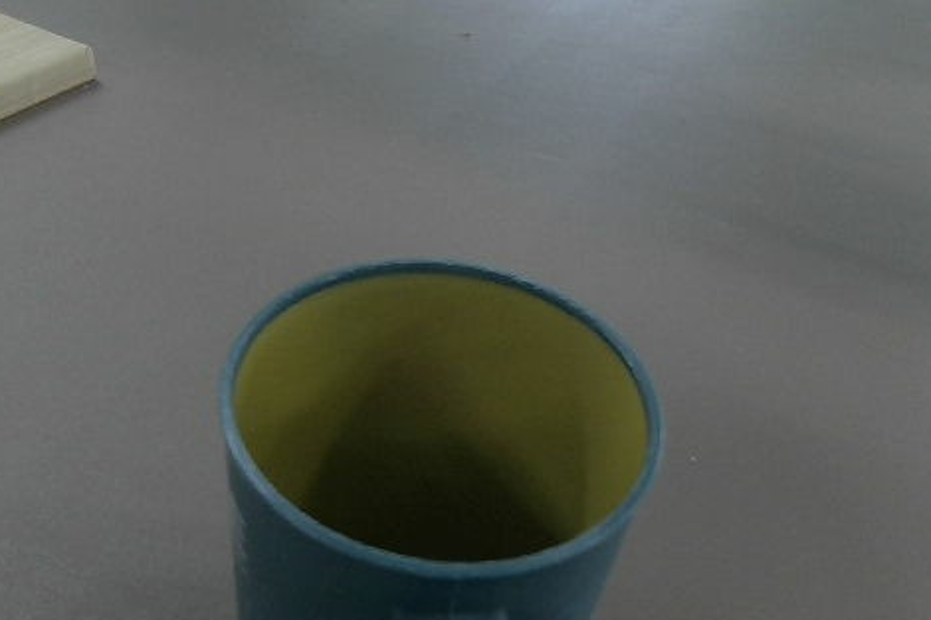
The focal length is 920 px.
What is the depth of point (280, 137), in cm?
43.9
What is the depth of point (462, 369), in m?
0.21
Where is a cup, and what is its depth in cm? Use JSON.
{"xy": [444, 432], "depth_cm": 22.1}
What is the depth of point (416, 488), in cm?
22.9
